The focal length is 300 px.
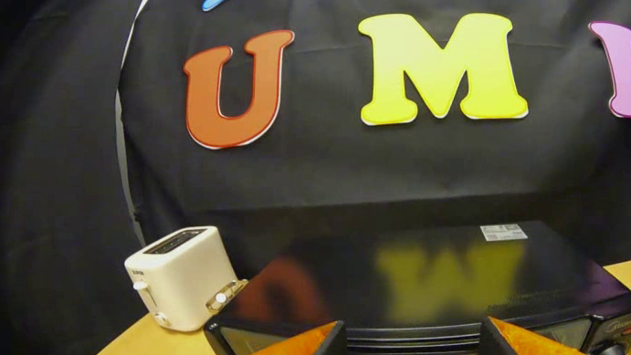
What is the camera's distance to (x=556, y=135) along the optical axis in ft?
1.385

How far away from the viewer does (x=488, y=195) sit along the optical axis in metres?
0.475

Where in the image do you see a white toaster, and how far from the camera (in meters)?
(182, 290), 0.429 meters

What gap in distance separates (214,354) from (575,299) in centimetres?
48.2

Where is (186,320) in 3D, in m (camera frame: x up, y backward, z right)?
(-0.260, -0.417, -0.251)

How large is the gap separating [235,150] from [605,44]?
90.3cm

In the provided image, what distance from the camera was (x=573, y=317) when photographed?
0.101 m

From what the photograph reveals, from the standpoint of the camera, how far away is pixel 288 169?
60.0cm

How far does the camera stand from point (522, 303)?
134 millimetres

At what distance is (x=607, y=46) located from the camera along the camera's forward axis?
1.128 feet

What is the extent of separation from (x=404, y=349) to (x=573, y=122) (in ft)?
1.939

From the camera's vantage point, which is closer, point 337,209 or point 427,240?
point 427,240

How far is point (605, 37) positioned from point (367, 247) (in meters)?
0.749

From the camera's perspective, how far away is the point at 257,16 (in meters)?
0.642

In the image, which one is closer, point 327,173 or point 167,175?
point 327,173

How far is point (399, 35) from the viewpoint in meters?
0.537

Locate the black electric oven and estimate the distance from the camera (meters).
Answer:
(421, 295), 0.181 meters

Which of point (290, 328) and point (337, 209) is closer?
point (290, 328)

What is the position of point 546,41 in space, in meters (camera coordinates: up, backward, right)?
(0.368, -0.423, 0.460)
